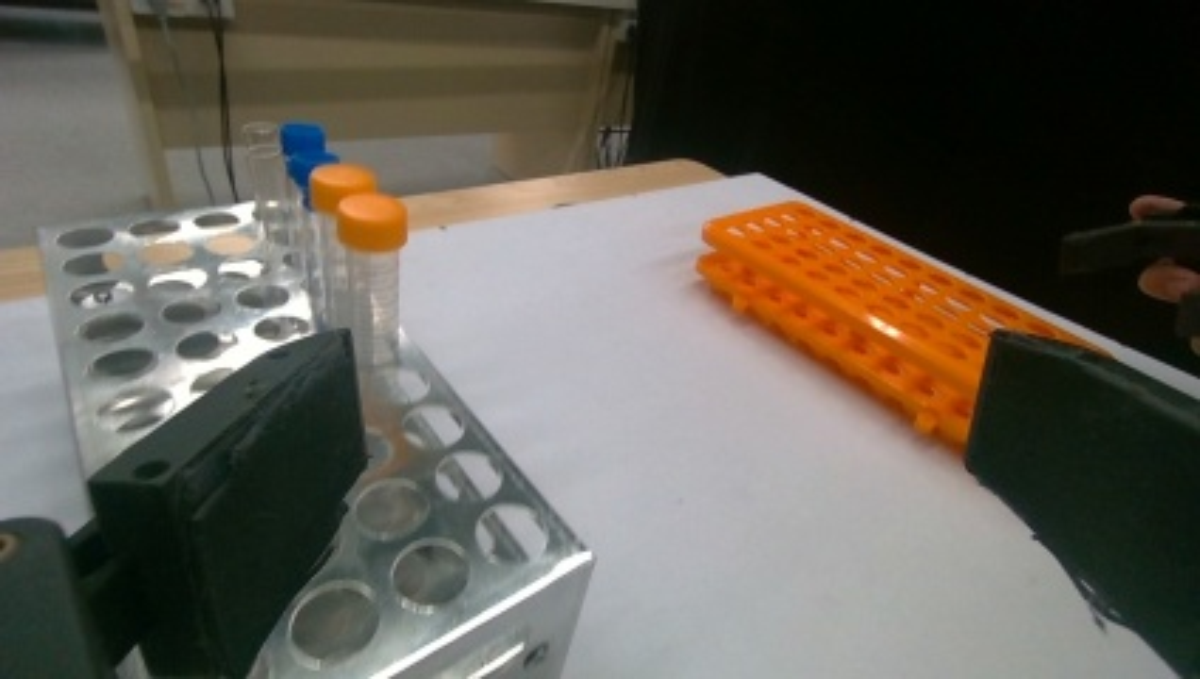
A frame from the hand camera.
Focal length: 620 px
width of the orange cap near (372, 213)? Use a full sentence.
Width-wise, the orange cap near (372, 213) comes in at 2.0 centimeters.
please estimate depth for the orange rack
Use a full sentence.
From the look of it, the orange rack is 37.2 centimeters from the camera.
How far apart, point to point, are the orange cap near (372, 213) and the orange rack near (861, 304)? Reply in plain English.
Straight-line distance, the orange cap near (372, 213) to the orange rack near (861, 304): 29.4 centimeters.
